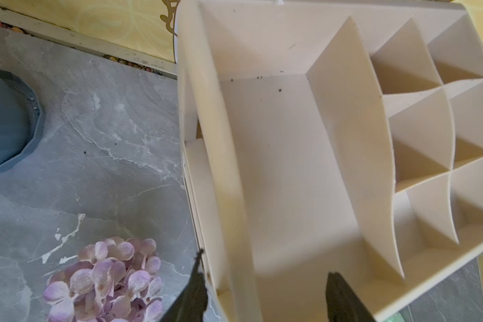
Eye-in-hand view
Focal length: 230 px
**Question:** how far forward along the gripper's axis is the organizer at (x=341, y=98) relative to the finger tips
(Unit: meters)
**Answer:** 0.085

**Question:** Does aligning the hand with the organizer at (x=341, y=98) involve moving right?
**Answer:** yes

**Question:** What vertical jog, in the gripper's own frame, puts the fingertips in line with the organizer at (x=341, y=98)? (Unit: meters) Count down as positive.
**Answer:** -0.051

